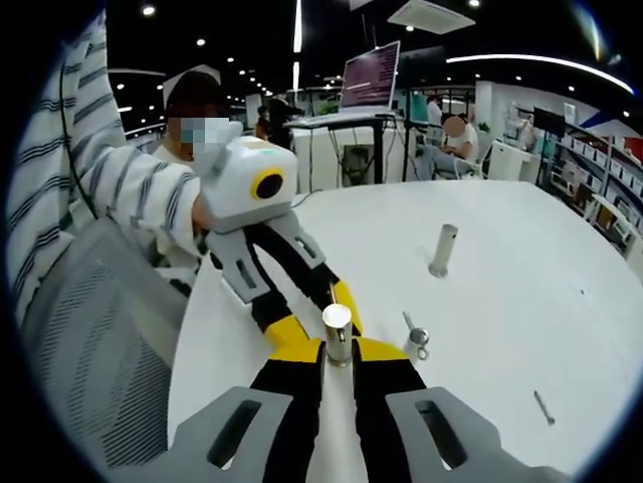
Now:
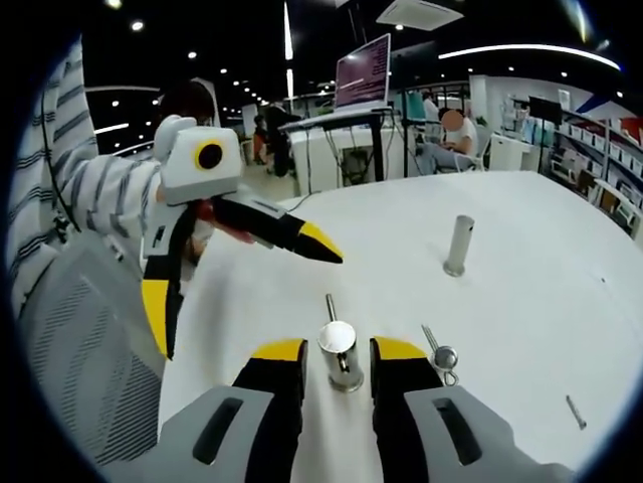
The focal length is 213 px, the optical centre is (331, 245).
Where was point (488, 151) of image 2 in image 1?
[488, 157]
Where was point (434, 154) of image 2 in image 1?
[434, 157]
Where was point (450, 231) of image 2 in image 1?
[436, 237]
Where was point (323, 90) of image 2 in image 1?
[328, 84]
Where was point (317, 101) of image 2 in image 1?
[322, 94]
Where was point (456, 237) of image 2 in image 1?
[441, 243]
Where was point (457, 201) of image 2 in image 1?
[450, 209]
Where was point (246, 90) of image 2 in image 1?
[252, 79]
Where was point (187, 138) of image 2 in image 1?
moved
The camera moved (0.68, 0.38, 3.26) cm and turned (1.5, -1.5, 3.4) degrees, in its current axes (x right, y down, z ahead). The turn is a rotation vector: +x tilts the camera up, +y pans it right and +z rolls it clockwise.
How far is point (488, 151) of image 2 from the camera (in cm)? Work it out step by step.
Match in image 1: (488, 157)
Lens distortion: too large to triangulate
Depth ≈ 231.9 cm
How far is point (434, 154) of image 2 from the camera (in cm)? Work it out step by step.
Match in image 1: (434, 157)
Lens distortion: too large to triangulate
Depth ≈ 168.5 cm
